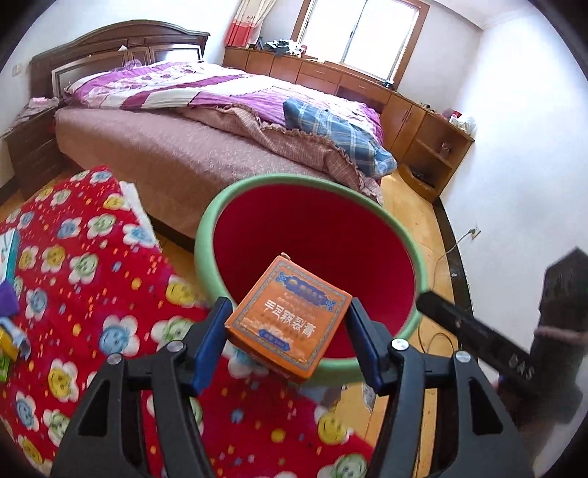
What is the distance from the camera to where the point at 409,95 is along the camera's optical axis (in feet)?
7.07

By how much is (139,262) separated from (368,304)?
0.29 m

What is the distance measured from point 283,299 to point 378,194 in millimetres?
507

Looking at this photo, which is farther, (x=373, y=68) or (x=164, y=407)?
(x=373, y=68)

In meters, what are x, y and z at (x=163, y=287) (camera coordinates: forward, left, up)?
(0.162, 0.105, -0.036)

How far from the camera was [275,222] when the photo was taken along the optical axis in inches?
12.55

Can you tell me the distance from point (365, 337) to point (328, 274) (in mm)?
295

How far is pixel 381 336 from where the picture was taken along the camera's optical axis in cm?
8.4

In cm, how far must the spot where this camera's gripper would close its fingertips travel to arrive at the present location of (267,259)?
23.7

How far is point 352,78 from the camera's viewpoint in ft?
6.74

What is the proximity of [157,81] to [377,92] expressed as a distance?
7.388 ft

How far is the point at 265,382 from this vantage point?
0.448ft

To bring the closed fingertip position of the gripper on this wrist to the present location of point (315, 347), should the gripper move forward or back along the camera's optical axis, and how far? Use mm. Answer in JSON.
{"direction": "back", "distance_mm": 39}

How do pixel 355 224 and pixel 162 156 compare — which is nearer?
pixel 355 224

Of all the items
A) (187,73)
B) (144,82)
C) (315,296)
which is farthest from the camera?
(187,73)

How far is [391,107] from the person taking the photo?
6.747 feet

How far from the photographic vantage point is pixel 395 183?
1.91 meters

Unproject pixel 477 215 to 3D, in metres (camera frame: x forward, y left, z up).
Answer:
(1.125, -1.247, 0.185)

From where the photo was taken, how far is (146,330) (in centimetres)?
13.4

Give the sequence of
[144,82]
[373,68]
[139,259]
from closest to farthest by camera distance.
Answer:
[139,259] → [144,82] → [373,68]

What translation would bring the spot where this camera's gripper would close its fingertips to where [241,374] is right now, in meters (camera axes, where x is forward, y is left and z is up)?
(0.005, 0.035, -0.056)

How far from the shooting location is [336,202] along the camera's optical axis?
1.015ft

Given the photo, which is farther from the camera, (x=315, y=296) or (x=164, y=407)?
(x=315, y=296)

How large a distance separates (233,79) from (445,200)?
6.593 ft

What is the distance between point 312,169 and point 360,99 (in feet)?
7.61

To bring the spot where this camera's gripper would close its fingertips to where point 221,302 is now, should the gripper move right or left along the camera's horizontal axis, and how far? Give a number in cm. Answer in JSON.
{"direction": "left", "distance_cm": 3.4}

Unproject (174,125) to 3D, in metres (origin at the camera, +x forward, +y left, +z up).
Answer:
(0.631, 0.406, 0.406)
